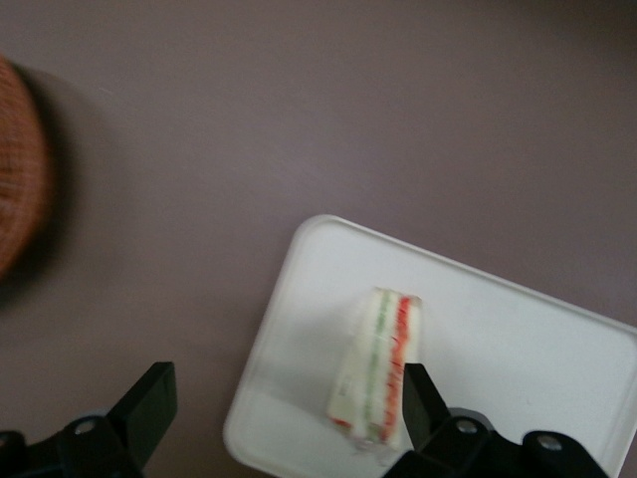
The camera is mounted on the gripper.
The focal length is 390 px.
Relative to the camera, the sandwich at <379, 368> sits at a depth of 356 mm.
In this image, the depth of the spot at <425, 233> is roughly 387 mm.
Along the camera's viewing axis, the spot at <140, 29> is 397 mm out.
The actual distance between the sandwich at <379, 368> and the spot at <374, 61> is close to 302 mm.
A straight line from the spot at <130, 34> to the spot at <256, 210> would be 225 mm long.
Measured from the camera, the spot at <194, 359> is 396 mm away.
